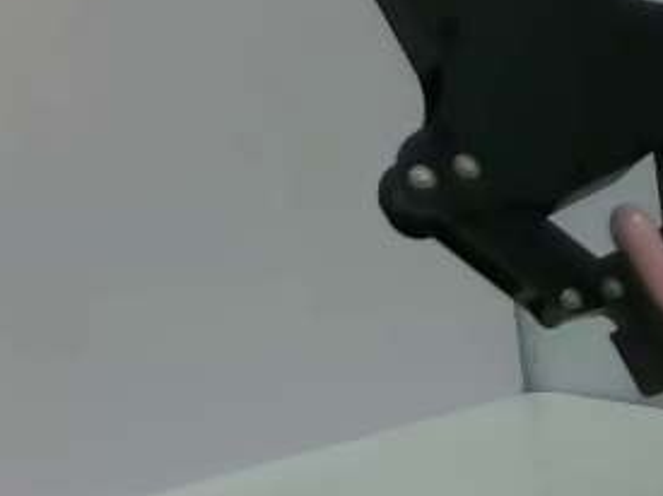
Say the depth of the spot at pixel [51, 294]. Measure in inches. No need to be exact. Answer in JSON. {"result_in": 35}
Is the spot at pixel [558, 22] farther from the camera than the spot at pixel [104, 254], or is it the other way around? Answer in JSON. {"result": "spot at pixel [104, 254]"}
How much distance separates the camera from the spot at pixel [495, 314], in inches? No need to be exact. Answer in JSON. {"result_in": 40}
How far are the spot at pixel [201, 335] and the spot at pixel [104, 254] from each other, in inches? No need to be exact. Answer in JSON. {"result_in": 3}
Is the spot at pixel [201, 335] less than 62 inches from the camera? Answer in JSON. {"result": true}
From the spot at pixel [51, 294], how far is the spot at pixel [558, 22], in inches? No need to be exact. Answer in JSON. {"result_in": 24}
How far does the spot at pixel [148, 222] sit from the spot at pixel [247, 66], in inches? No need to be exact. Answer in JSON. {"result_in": 5}
